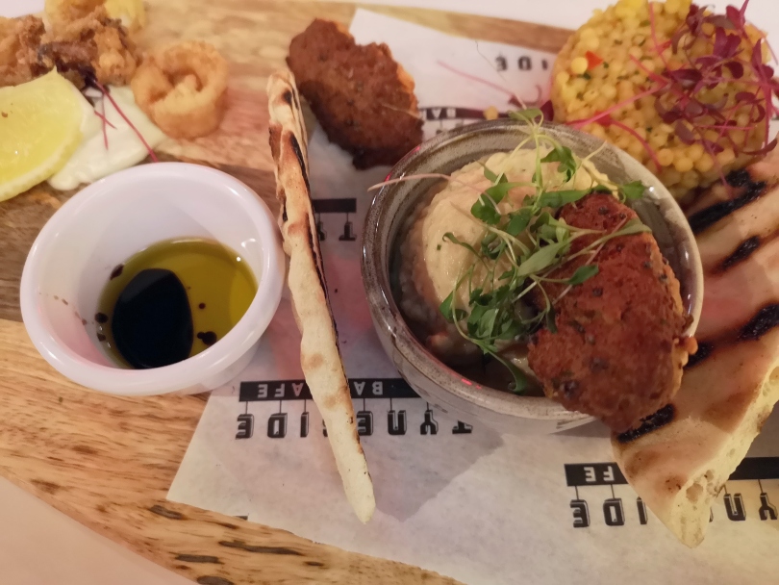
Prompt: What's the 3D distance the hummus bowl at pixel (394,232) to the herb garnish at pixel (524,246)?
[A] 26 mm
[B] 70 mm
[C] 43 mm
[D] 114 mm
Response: [C] 43 mm

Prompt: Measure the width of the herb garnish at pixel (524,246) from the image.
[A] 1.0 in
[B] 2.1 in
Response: [B] 2.1 in

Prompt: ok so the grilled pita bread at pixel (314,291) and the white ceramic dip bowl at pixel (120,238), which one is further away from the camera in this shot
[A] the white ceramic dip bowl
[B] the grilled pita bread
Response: [A] the white ceramic dip bowl

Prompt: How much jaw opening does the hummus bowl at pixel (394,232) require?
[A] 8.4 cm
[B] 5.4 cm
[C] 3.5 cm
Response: [A] 8.4 cm

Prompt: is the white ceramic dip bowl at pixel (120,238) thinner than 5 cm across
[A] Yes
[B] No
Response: [B] No

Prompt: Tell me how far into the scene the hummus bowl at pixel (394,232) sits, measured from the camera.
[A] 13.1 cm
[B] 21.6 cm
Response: [B] 21.6 cm

